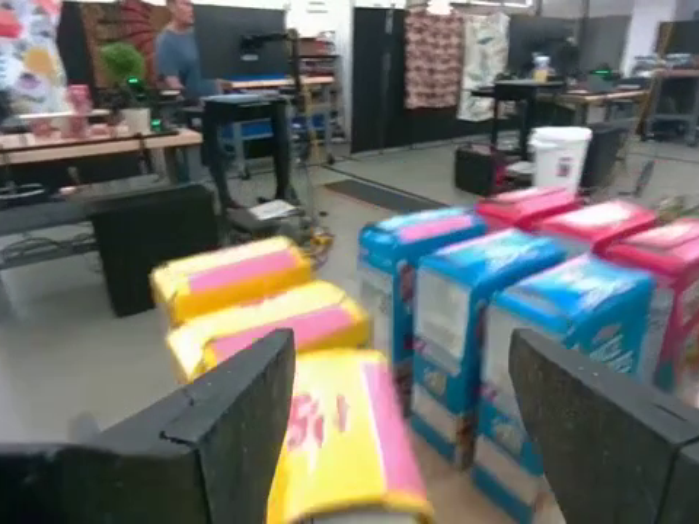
Compared with the right side of the image, does the left side show more or less of the blue cereal box seen at (x=478, y=267)?
Answer: less
After turning this image 90 degrees to the right, is the pink-red box seen at (x=692, y=252) in the bottom or top half?
Answer: bottom
